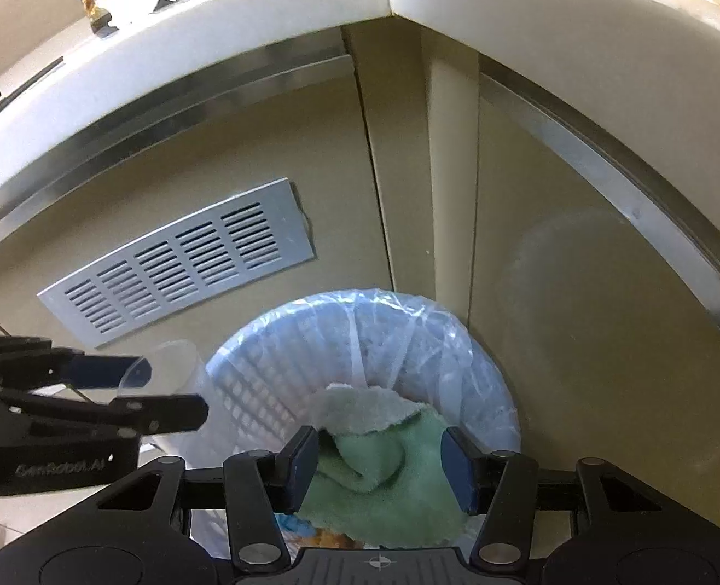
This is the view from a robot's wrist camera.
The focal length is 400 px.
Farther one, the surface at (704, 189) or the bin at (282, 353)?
The bin at (282, 353)
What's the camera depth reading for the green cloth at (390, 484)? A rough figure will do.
0.27 metres
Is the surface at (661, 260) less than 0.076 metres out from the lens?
No
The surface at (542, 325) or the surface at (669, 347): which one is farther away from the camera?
The surface at (542, 325)
